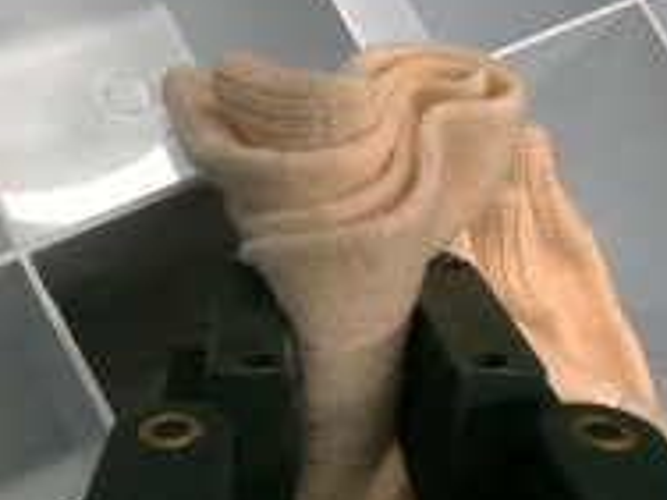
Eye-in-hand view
Compared with the rolled peach-coloured knit glove @ (367,175), the spot at pixel (47,97) is farther from the lens by 74 mm.
Depth-wise, the spot at pixel (619,154) exceeds the divider walls @ (79,356) by 77 mm.
The distance from the divider walls @ (79,356) to the rolled peach-coloured knit glove @ (367,175) is 42 mm.
Of the spot at pixel (306,267) and the spot at pixel (544,58), the more distant from the viewpoint is the spot at pixel (544,58).
The spot at pixel (647,196) is at a depth of 168 mm.
The distance from the camera to the spot at pixel (58,196) is 153 mm.
